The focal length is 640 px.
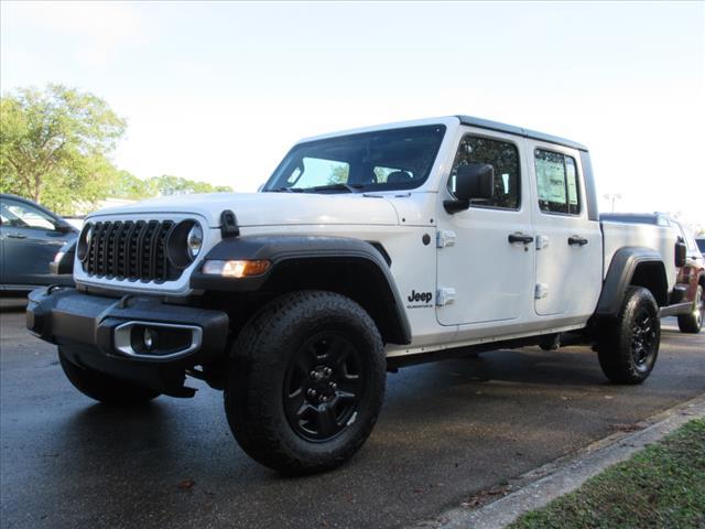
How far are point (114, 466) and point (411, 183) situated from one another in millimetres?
2348

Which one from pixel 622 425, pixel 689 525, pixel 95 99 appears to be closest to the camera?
pixel 689 525

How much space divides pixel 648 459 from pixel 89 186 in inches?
1328

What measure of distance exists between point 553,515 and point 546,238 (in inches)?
97.5

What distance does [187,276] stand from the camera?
2.98 meters

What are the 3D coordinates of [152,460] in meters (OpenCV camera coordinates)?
(-1.10, 1.08, 3.53)

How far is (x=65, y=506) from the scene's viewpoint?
294 centimetres

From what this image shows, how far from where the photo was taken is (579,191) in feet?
17.1

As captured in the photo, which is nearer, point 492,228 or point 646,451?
point 646,451

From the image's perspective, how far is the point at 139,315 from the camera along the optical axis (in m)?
2.89

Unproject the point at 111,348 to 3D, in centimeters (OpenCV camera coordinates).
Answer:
(-108, 38, 286)

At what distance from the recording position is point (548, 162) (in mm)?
4934

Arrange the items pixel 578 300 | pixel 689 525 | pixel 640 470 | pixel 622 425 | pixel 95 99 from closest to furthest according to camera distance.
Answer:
1. pixel 689 525
2. pixel 640 470
3. pixel 622 425
4. pixel 578 300
5. pixel 95 99

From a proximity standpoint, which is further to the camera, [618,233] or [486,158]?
[618,233]

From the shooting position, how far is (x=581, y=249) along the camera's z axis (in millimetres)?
5008

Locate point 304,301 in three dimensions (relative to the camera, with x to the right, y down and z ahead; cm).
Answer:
(-23, 18, 309)

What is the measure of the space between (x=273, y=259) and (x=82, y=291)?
150 centimetres

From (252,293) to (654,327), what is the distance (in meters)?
3.96

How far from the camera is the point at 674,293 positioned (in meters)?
6.37

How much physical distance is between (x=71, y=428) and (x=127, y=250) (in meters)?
1.49

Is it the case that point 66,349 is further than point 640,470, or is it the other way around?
point 66,349

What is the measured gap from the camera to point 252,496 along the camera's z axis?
2992mm

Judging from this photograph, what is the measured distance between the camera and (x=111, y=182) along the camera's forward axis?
34438 millimetres
